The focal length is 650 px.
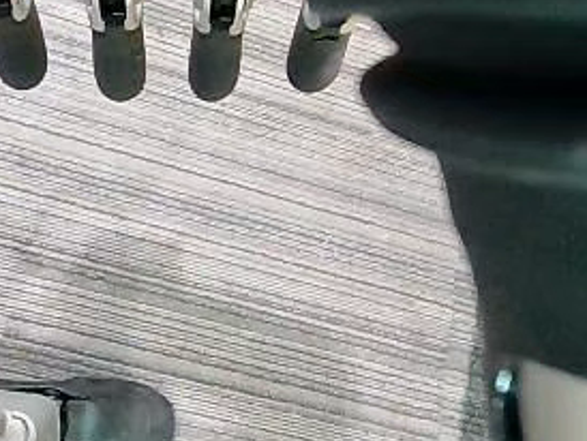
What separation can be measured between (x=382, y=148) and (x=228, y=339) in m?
0.244

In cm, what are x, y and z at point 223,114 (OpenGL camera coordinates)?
(-6.6, 10.1, -61.0)

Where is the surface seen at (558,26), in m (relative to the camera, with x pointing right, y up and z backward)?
(0.019, 0.014, -0.050)

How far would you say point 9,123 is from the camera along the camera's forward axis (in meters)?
0.534

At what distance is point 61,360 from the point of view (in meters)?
0.520

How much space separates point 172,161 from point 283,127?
11.6 cm

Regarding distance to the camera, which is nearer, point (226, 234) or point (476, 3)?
point (476, 3)

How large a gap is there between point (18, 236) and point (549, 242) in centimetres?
53.2

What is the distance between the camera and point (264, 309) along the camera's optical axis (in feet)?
1.941

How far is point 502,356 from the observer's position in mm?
63

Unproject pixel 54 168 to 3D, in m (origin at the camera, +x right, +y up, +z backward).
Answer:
(-0.208, 0.046, -0.542)

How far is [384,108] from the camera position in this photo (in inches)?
2.71

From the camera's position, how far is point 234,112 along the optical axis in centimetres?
61.4

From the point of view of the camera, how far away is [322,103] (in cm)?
65.0

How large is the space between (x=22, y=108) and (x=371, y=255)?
351 mm

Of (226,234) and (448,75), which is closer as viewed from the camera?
(448,75)

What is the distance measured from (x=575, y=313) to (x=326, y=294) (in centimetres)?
56.4

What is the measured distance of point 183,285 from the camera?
1.863 ft

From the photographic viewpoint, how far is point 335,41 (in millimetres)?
151

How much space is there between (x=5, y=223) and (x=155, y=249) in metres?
0.131
